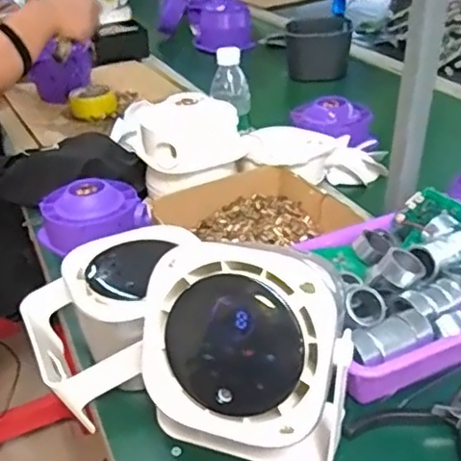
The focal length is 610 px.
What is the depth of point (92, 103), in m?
1.21
